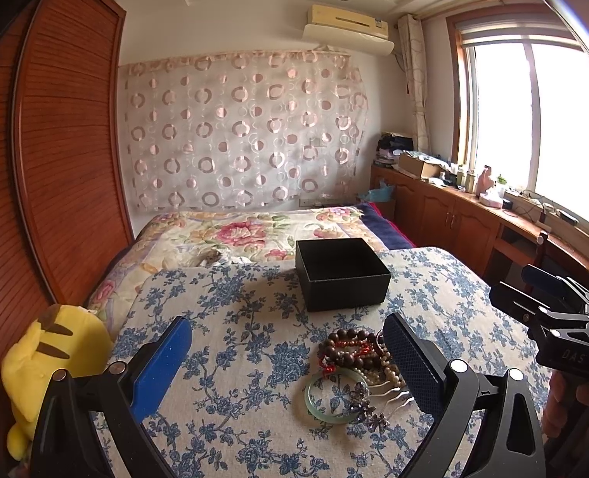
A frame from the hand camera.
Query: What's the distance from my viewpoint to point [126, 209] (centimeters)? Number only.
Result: 110.8
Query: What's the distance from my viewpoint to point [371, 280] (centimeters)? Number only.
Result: 32.8
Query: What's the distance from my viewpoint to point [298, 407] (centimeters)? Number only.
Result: 20.3
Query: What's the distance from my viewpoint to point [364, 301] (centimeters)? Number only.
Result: 34.5
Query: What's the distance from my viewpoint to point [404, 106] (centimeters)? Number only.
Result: 205.2
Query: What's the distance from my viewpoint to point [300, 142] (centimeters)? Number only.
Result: 206.1
